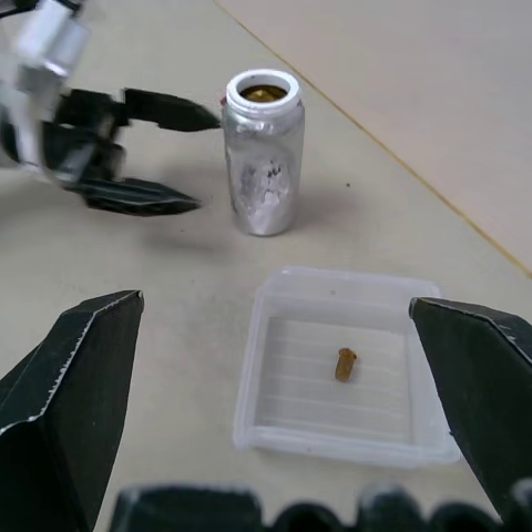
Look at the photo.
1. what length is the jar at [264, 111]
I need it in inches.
4.4 inches
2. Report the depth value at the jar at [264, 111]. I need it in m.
0.261 metres
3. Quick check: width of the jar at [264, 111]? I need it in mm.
50 millimetres
